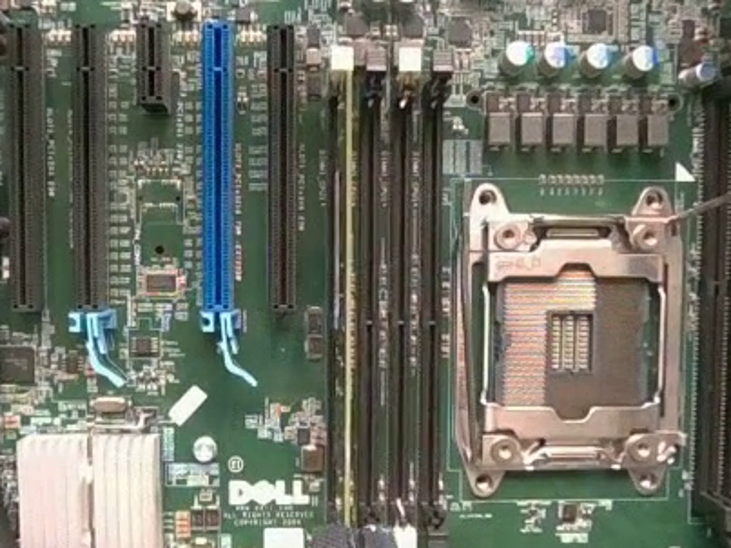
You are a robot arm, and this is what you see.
Operator: What depth does the camera see the spot at pixel (316, 269) at (millimetres)? Digits only.
Robot: 235
Operator: the spot at pixel (730, 274) or the silver heatsink near (86, 498) nearer to camera
Robot: silver heatsink near (86, 498)
Operator: How far apart, point to point, are the spot at pixel (11, 465) and the silver heatsink near (86, 498) (millimetres)? Digits only.
Robot: 30
Operator: From this vantage point, how far off is the spot at pixel (456, 313) (millimetres)? Digits only.
Robot: 239
